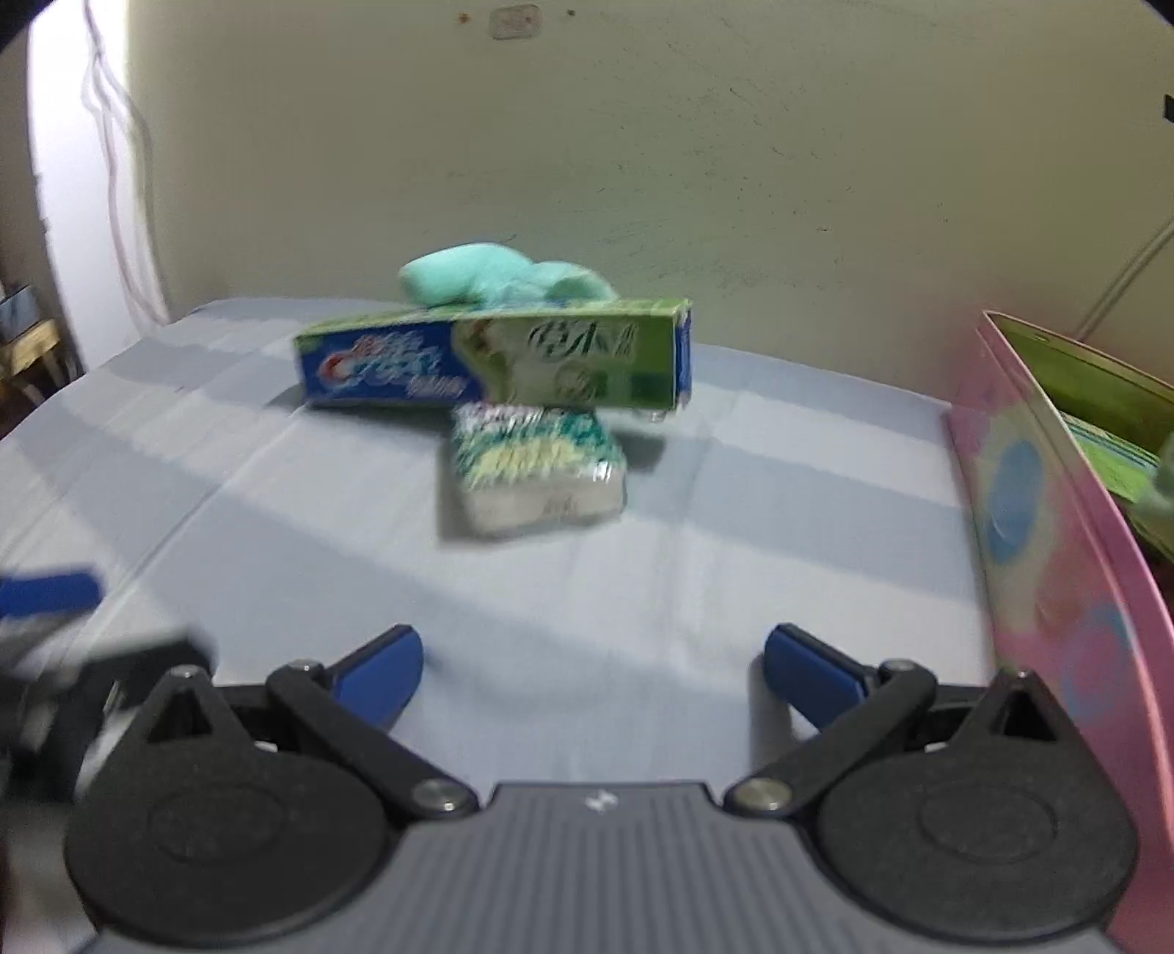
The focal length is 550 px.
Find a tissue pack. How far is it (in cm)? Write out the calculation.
Position in the image: (533, 470)
Opposite edges: (453, 470), (626, 470)
Span in the image = 626 - 453 = 173 px
Physical span ≈ 5.7 cm
Depth = focal length × physical span / span in the image = 550 × 5.7 / 173 = 18.1 cm
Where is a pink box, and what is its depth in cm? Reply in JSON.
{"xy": [1028, 470], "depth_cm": 16.0}
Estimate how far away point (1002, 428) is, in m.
0.190
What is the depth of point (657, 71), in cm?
22.0
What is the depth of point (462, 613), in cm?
15.6
